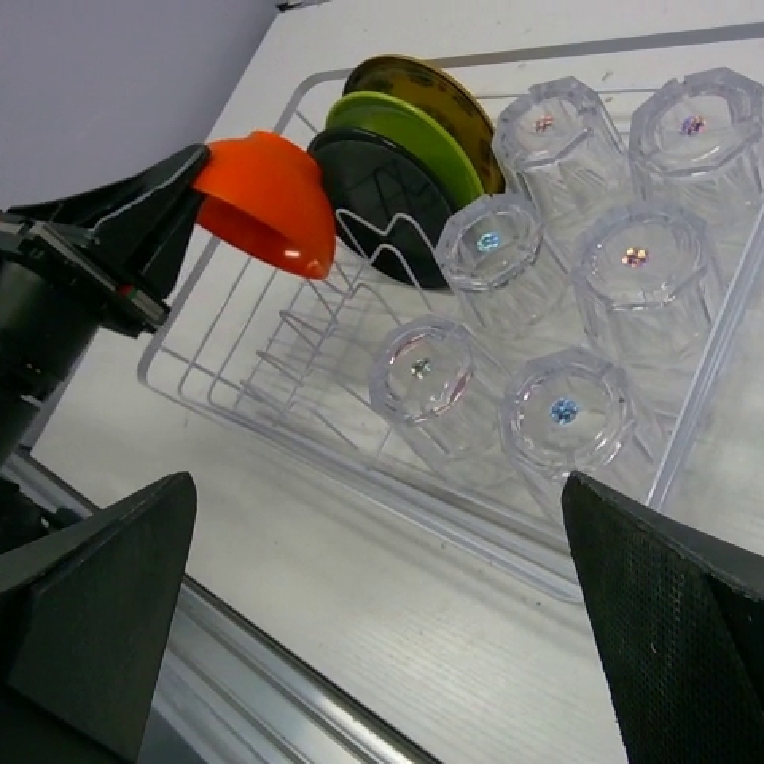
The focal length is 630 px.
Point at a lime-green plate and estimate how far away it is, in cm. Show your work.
Location: (365, 110)
Edge pixels: (342, 99), (481, 183)
Size in pixels = sqrt((481 - 342)^2 + (183 - 99)^2) = 162 px
Actual size: about 11.5 cm
Distance from the camera = focal length * actual size / size in pixels = 630 * 11.5 / 162 = 44.7 cm
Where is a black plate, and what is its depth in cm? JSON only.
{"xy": [373, 179], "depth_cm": 43.9}
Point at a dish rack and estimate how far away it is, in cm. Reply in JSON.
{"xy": [263, 350], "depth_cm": 60.4}
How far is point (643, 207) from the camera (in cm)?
31.4
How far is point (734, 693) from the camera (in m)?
0.077
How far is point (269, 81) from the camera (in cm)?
82.1
